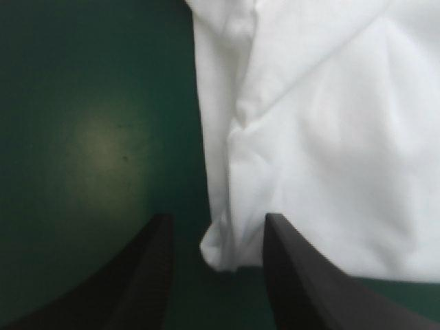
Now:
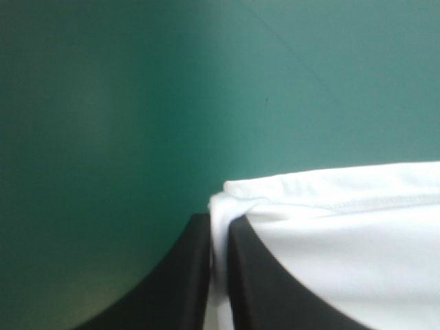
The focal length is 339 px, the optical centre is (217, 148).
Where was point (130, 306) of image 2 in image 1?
on the gripper
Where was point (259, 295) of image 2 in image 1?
on the gripper
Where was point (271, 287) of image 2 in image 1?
on the gripper
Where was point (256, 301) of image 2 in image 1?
on the gripper
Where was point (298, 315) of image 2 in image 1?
on the gripper
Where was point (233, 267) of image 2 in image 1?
on the gripper
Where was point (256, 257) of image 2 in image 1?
on the gripper
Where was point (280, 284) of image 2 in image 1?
on the gripper
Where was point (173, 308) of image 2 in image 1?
on the gripper
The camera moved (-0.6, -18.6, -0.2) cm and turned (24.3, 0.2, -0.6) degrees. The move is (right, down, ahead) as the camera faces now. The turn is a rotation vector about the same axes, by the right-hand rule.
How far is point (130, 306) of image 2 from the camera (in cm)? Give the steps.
Match in image 1: it moves with the camera, so can't triangulate
Estimated depth ≈ 6.5 cm
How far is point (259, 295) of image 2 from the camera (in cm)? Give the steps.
Match in image 1: it moves with the camera, so can't triangulate
Estimated depth ≈ 7.0 cm
